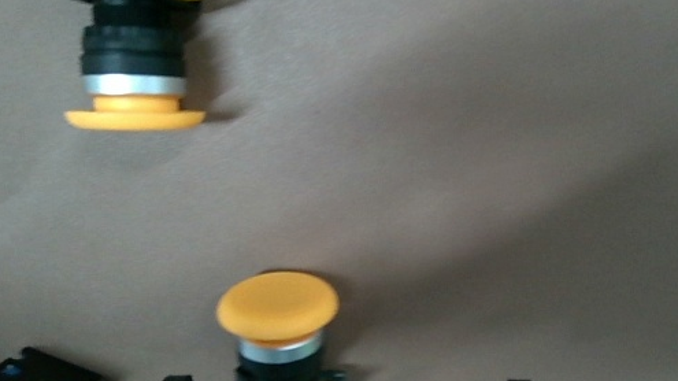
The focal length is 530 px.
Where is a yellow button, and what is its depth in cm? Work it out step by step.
Pixel: (271, 307)
Opposite edges: (217, 306), (337, 306)
Apparent span = 337 − 217 = 120 px
Actual span ≈ 4.0 cm
Depth = focal length × actual span ÷ apparent span = 530 × 4.0 ÷ 120 = 17.7 cm
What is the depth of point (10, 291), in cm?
20.5
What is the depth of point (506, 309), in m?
0.19
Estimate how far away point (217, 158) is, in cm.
18.8
